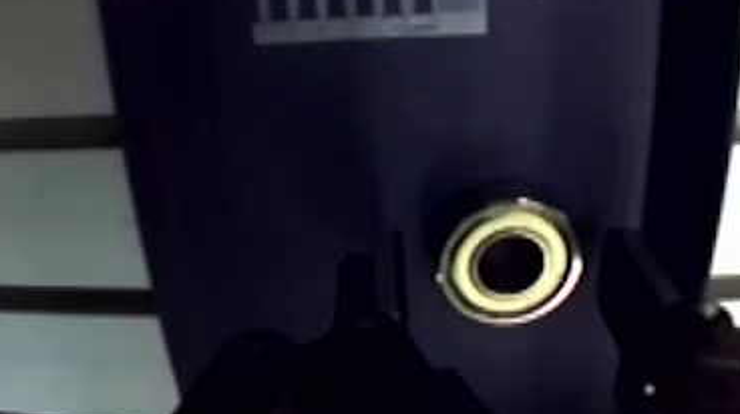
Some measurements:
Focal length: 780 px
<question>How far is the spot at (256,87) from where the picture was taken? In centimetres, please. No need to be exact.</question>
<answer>17</answer>
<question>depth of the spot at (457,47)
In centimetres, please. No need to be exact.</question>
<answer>16</answer>
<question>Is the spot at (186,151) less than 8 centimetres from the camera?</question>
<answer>no</answer>
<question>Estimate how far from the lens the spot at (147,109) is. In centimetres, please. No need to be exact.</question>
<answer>17</answer>
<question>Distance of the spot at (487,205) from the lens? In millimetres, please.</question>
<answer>175</answer>
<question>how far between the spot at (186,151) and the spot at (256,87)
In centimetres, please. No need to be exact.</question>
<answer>2</answer>
